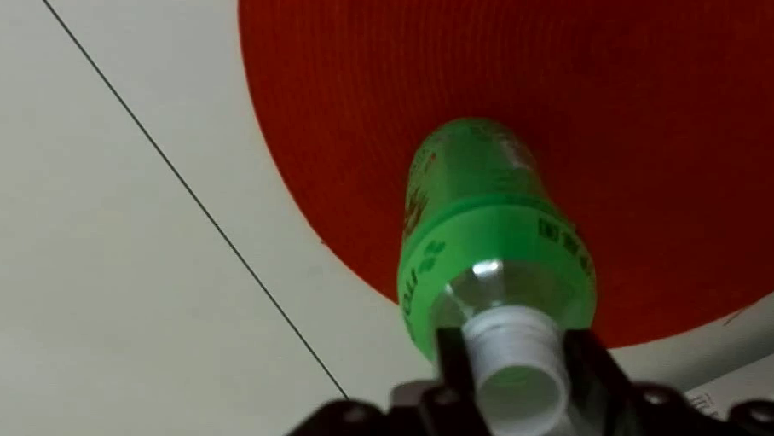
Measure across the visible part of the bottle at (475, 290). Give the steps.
True size ≈ 6.0 cm
Edge pixels: (407, 330), (574, 232)
Size in the image = √((574 − 407)² + (330 − 232)²) = 194 px
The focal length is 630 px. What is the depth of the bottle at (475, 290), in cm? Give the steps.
Distance = focal length × true size ÷ size in the image = 630 × 6.0 ÷ 194 = 19.5 cm
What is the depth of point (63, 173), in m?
0.353
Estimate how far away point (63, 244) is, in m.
0.375
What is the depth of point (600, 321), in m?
0.398
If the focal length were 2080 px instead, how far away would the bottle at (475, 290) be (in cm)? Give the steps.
Distance = focal length × true size ÷ size in the image = 2080 × 6.0 ÷ 194 = 64.3 cm
